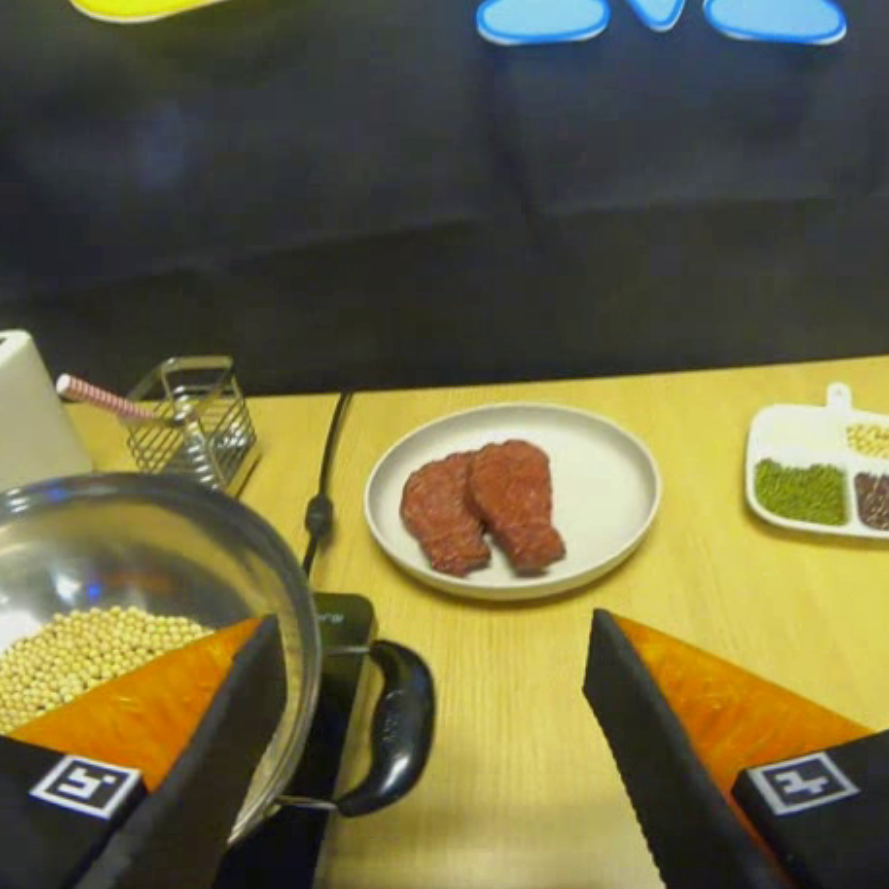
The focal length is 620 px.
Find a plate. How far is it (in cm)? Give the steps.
Pixel: (609, 487)
Edges: (364, 501), (658, 501)
Size in pixels = 658 - 364 = 294 px
True size: about 20.8 cm
Distance from the camera = focal length * true size / size in pixels = 620 * 20.8 / 294 = 43.9 cm
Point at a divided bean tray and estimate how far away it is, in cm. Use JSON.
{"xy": [798, 434], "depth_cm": 44.2}
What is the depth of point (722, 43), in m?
0.453
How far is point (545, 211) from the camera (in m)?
0.554
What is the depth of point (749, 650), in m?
0.291
